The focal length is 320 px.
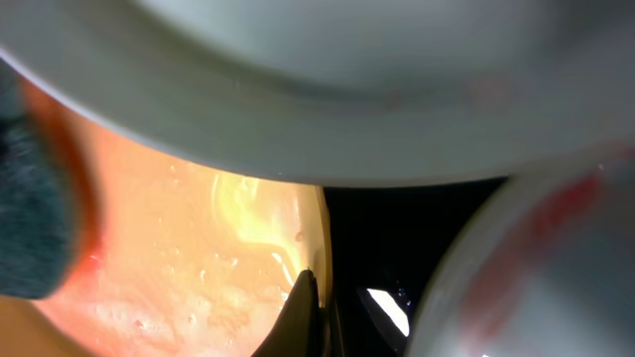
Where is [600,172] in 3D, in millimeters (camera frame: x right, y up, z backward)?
(68, 1, -75)

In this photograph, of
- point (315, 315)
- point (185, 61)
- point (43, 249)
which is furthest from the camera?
point (43, 249)

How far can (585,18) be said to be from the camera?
2.76 inches

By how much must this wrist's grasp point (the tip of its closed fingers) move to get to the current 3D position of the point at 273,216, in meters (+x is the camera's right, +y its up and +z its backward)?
(-0.014, 0.022, -0.014)

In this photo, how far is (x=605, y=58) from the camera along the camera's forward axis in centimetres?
7.1

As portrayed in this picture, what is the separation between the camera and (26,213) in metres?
0.14

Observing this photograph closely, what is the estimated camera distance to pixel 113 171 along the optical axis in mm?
126

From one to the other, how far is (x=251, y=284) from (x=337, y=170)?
55 mm

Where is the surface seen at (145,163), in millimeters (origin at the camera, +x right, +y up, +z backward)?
(-64, 5, -121)

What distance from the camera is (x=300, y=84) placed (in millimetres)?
94

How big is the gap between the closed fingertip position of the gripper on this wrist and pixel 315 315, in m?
0.03

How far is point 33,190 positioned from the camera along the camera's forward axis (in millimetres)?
134

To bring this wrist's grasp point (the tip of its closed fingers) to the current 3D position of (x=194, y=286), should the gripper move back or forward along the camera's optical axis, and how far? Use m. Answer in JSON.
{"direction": "forward", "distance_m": 0.031}

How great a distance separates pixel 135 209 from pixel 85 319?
0.07 metres

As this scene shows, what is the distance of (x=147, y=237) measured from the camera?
129mm

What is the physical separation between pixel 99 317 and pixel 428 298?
0.476ft

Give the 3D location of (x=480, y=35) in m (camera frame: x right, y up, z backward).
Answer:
(0.040, 0.034, -0.077)

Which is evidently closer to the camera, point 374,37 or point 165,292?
point 374,37

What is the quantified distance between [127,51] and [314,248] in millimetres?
90

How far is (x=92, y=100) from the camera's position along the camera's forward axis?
108 mm

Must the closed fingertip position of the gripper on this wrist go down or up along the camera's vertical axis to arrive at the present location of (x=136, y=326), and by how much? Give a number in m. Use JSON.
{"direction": "down", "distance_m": 0.031}

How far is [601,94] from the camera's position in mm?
72

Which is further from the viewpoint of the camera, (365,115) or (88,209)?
(88,209)

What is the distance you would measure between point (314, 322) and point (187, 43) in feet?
0.30

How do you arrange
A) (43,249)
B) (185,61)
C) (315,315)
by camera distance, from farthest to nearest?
(43,249) > (185,61) > (315,315)

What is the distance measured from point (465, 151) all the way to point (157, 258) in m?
0.12

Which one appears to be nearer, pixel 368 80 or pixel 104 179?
pixel 368 80
